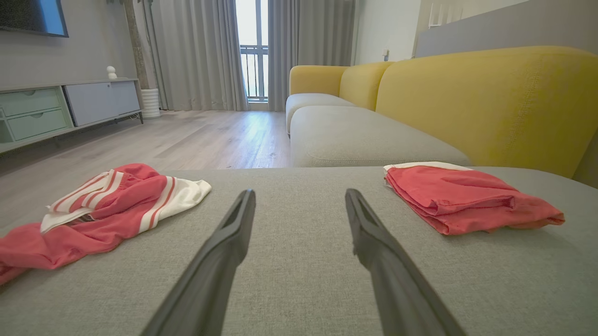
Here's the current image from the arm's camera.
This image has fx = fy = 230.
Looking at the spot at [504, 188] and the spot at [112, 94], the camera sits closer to the spot at [504, 188].
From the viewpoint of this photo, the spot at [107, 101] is 2089 millimetres away.
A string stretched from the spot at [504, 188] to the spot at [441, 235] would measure 141 millimetres.
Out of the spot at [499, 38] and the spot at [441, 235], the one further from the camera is the spot at [499, 38].
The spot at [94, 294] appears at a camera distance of 204 millimetres.
